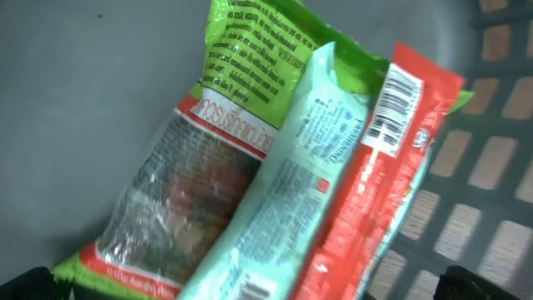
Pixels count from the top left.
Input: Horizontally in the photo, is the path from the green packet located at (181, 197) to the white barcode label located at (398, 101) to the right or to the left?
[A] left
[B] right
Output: B
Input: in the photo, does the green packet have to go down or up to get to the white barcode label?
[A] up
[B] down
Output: A
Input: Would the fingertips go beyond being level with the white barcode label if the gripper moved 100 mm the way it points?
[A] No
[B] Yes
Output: B
